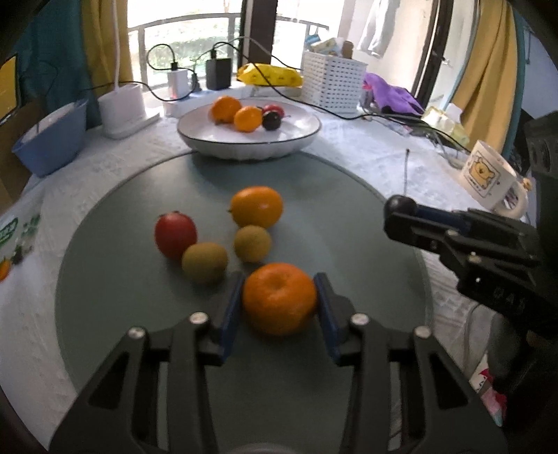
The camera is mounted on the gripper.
Input: Spin the picture half a turn in its own plane. Which side of the small orange mandarin at [279, 295] is the red tomato at [175, 229] on then, left or right?
Output: right
Input: Moving the center of a region of interest from the small orange mandarin at [279, 295] over to the red tomato at [175, 229], is the horizontal move to the left or right?
Output: left
